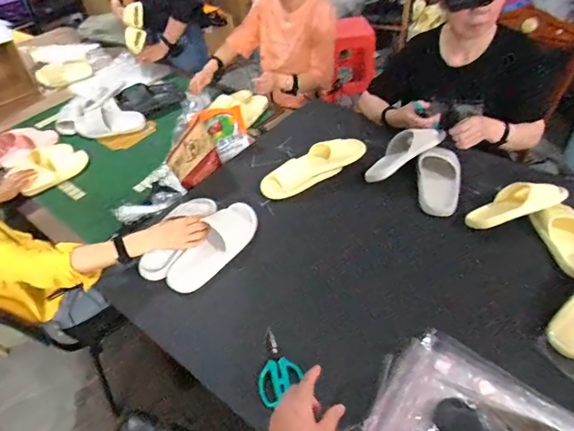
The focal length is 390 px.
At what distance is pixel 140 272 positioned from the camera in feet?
3.02

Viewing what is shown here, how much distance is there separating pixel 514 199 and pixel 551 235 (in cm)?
11.5

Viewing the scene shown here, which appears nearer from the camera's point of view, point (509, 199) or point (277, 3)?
point (509, 199)

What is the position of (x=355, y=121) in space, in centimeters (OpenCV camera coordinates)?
(24.0, -33.0, 140.8)

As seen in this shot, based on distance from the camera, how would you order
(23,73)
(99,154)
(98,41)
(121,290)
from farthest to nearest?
(98,41), (23,73), (99,154), (121,290)

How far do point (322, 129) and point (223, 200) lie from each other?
1.922ft

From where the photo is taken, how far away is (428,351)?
0.71 metres

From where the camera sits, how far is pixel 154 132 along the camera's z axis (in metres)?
1.52

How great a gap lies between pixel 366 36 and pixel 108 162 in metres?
1.80

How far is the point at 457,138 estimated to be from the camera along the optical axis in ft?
3.56

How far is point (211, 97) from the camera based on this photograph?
5.447 ft

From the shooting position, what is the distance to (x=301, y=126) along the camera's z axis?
1533 millimetres

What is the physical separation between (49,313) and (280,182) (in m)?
0.76

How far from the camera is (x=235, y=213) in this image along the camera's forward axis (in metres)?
1.00

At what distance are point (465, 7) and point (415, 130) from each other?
1.054ft

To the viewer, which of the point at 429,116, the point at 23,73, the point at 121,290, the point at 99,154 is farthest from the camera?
the point at 23,73

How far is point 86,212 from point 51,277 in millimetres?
435

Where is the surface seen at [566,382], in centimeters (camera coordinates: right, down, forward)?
(51.9, 31.2, 72.4)

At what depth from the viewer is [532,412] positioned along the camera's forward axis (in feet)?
2.11

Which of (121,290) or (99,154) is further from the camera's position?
(99,154)

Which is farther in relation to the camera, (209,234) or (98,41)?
(98,41)

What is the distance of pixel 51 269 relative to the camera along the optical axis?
0.84 meters

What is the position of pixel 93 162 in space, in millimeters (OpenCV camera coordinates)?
(-709, -190, 1423)
